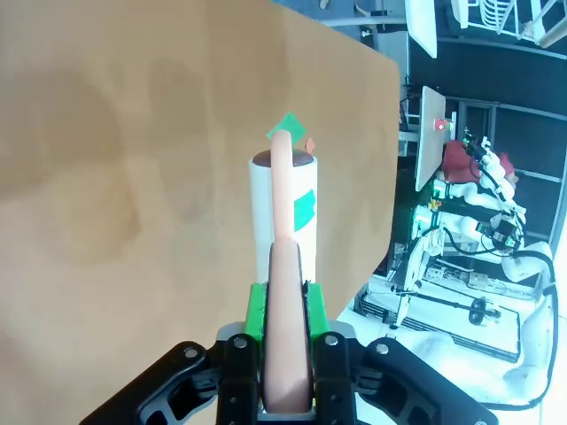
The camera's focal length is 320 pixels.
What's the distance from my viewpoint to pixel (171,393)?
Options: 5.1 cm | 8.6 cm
8.6 cm
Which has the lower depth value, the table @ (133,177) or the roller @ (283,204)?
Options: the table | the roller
the roller
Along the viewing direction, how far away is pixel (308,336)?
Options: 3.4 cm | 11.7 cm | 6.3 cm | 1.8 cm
11.7 cm
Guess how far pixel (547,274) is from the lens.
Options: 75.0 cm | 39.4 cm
75.0 cm
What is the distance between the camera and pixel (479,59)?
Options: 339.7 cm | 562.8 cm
339.7 cm
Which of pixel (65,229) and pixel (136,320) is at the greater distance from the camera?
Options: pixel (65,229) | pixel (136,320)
pixel (136,320)
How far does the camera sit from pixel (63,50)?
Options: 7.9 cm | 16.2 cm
16.2 cm
